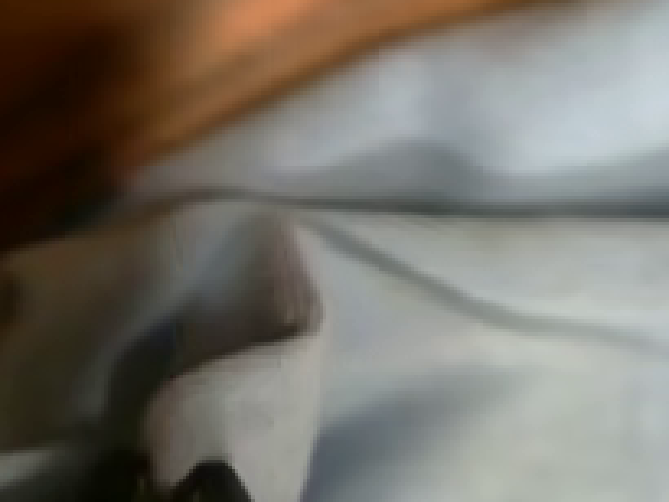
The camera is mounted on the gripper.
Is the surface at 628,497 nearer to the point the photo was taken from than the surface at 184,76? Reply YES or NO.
NO

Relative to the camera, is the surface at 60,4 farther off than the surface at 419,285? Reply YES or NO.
NO

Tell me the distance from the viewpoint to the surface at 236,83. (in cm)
12.0

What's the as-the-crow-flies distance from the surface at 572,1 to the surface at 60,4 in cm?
6.0

